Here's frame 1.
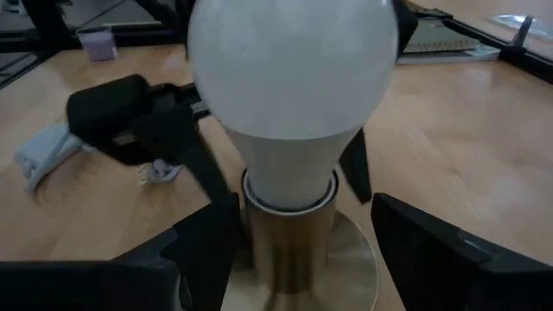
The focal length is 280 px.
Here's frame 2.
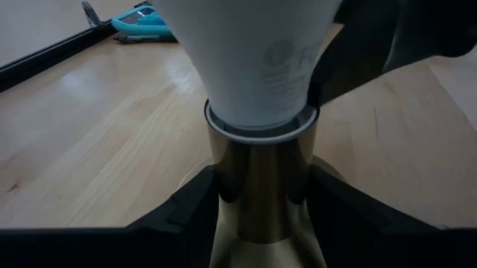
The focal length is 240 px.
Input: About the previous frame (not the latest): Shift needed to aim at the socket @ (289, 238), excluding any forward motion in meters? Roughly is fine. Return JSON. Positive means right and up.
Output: {"right_m": -0.01, "up_m": -0.02}
